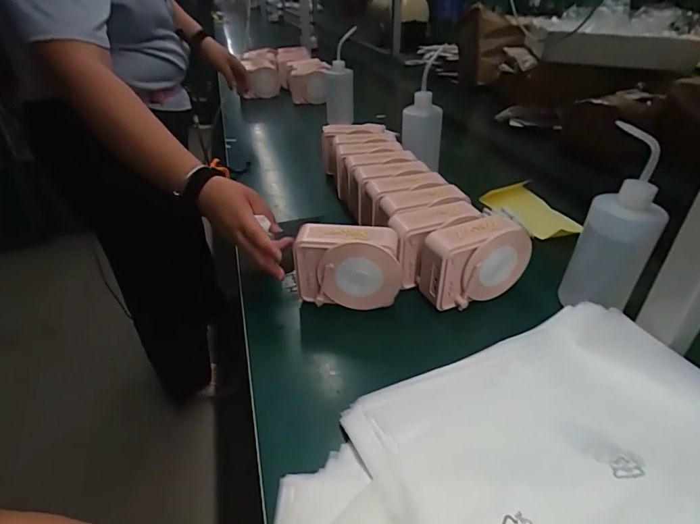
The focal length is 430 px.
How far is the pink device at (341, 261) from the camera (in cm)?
55.5
